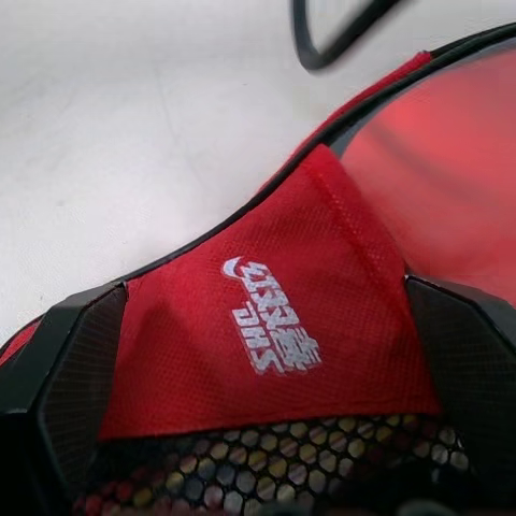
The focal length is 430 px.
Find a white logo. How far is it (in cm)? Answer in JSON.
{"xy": [280, 344], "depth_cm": 10.0}
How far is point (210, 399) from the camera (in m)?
0.093
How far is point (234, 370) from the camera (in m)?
0.097
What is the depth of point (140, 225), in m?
0.147
